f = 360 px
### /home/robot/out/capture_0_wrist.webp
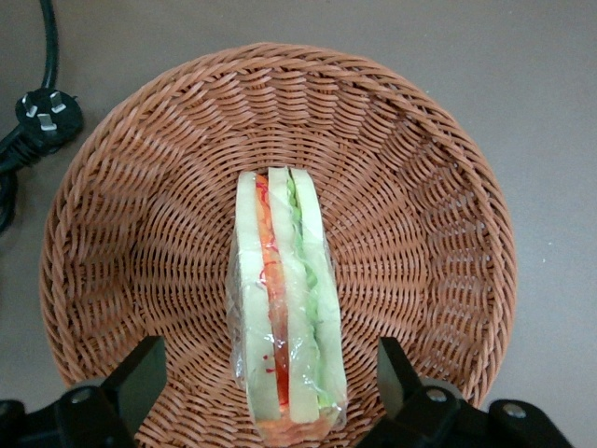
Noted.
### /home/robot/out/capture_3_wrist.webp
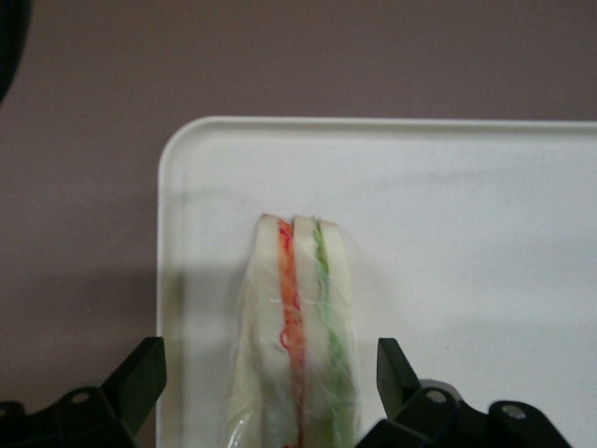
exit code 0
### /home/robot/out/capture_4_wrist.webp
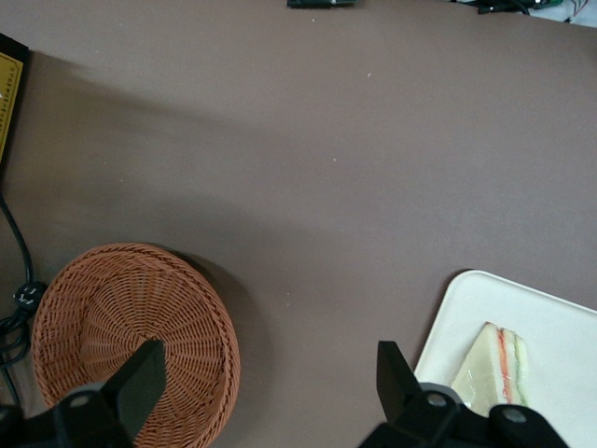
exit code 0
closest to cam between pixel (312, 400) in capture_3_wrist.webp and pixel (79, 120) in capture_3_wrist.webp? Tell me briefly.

The closer one is pixel (312, 400) in capture_3_wrist.webp.

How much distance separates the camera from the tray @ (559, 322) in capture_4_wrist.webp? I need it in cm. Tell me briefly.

42.3 centimetres, roughly.

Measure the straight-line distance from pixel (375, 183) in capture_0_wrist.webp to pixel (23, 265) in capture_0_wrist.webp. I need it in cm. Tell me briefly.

Roughly 26.9 centimetres.

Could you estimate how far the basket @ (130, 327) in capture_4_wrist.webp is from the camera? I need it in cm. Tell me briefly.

Approximately 50.5 centimetres.

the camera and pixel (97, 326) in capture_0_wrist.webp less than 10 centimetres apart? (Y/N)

N

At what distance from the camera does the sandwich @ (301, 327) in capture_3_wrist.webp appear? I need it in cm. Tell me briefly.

Estimated at 17.6 centimetres.

